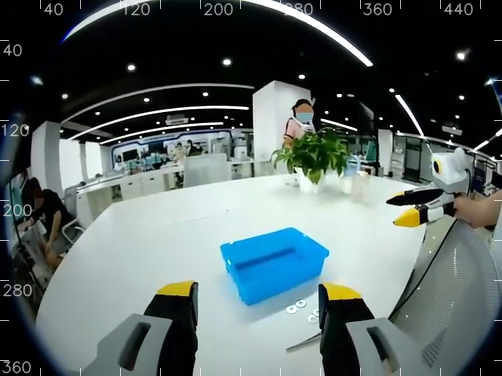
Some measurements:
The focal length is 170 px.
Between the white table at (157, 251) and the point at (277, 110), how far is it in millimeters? 3345
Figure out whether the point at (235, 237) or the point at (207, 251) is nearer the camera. point at (207, 251)
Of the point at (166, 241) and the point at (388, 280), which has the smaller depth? point at (388, 280)
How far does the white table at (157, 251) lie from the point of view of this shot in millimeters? 362
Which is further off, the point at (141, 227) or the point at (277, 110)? point at (277, 110)
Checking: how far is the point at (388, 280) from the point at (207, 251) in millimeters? 411
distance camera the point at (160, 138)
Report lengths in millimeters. 4354
